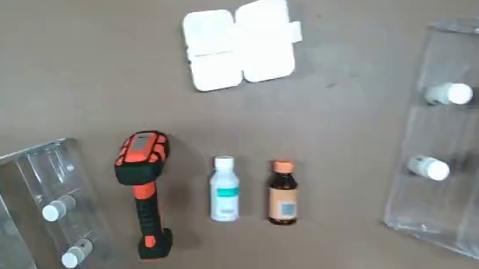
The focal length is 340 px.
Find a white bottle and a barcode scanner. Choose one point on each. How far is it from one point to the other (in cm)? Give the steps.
White bottle: pixel (225, 181), depth ≈ 51.6 cm
Barcode scanner: pixel (144, 153), depth ≈ 47.8 cm
Difference across the image ≈ 12.3 cm
Depth difference = 51.6 - 47.8 = 3.8 cm
Total distance = √(difference across the image² + depth difference²) = √(12.3² + 3.8²) = 12.9 cm
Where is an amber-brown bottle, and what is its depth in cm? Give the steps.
Location: (283, 186)
Edge pixels: (282, 224), (284, 160)
Apparent span = √((284 - 282)² + (224 - 160)²) = 64 px
True span ≈ 10.0 cm
Distance = focal length × true span / apparent span = 340 × 10.0 / 64 = 53.1 cm
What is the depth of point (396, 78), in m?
0.501
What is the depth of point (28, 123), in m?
0.557
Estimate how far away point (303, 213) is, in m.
0.560
